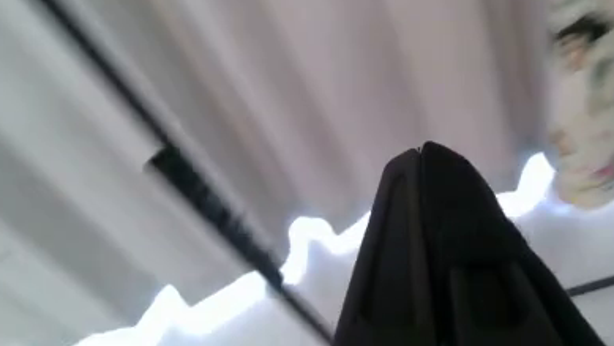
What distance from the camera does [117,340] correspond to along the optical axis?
1.361m

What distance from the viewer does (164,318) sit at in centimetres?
134.5

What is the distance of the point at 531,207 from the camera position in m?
1.152

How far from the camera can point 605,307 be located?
0.955 m

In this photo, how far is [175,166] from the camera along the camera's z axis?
58.0cm

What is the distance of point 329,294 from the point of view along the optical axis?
1219 mm

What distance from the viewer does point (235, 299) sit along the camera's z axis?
51.01 inches

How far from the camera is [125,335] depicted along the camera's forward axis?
53.54 inches
